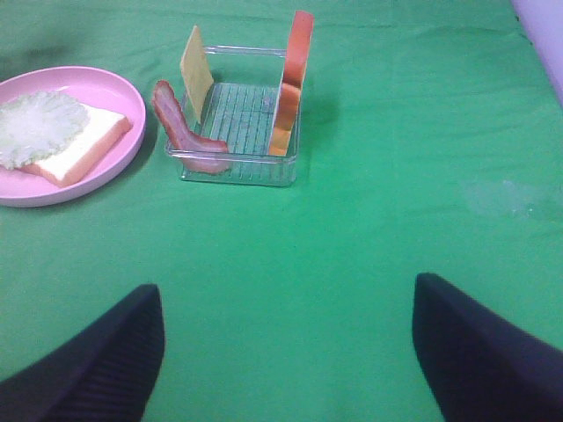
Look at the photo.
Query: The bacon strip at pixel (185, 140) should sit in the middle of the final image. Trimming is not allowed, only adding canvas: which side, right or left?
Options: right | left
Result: left
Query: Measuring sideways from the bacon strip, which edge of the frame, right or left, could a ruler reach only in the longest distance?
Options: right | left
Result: right
